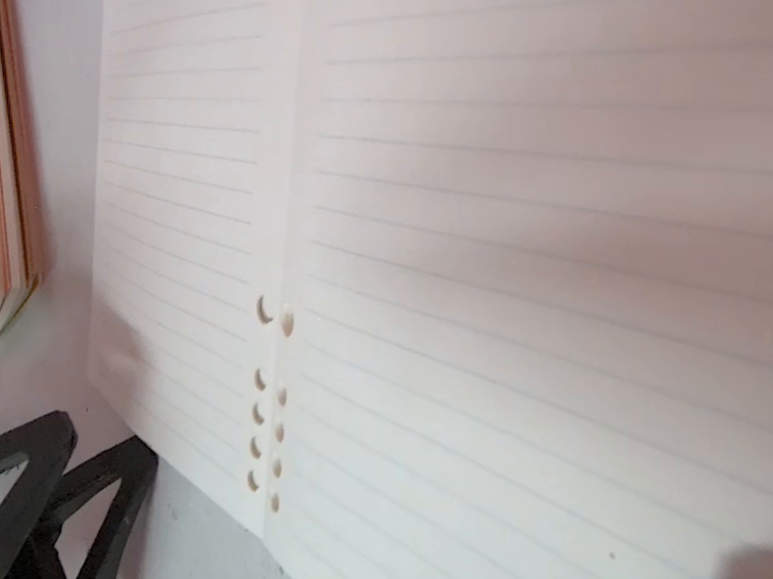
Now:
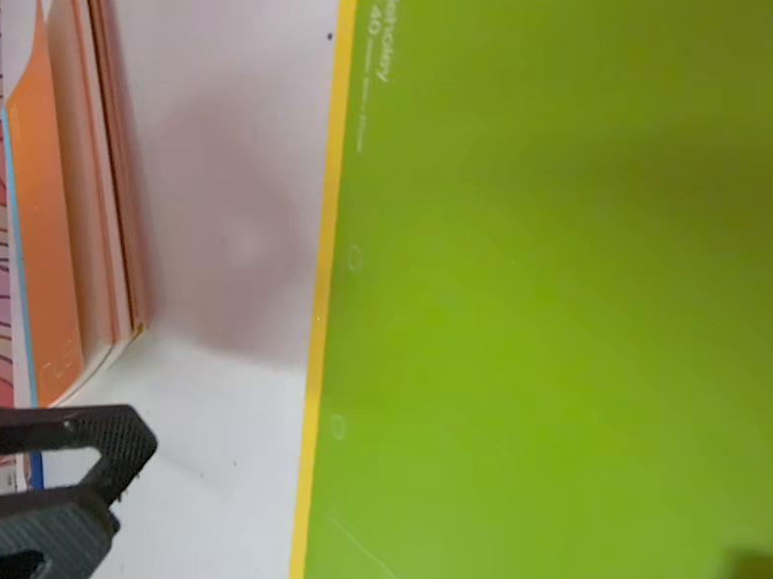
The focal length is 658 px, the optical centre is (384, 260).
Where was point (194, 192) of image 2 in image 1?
[80, 148]
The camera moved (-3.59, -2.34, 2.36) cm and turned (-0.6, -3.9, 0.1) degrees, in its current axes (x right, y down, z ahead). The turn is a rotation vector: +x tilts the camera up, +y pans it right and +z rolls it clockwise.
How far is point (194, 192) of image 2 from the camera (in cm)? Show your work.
Same point in image 1: (80, 148)
Lens distortion: small, but non-square pixels can throw off triangulation
Estimated depth ≈ 29.2 cm
